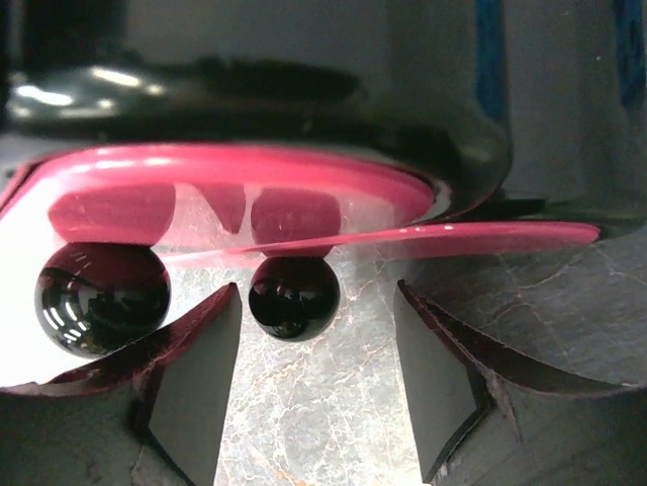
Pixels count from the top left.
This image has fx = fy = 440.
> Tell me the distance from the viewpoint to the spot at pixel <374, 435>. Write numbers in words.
sixteen centimetres
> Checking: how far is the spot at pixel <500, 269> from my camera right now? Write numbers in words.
thirteen centimetres
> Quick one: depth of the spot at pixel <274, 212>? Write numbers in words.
seven centimetres
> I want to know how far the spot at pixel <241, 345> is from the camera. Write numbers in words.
twenty-three centimetres
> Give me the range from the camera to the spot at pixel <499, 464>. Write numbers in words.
six centimetres
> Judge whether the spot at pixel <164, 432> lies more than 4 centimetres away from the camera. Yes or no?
yes
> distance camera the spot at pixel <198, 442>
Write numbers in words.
ten centimetres
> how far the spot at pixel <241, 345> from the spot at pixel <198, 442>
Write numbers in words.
fourteen centimetres
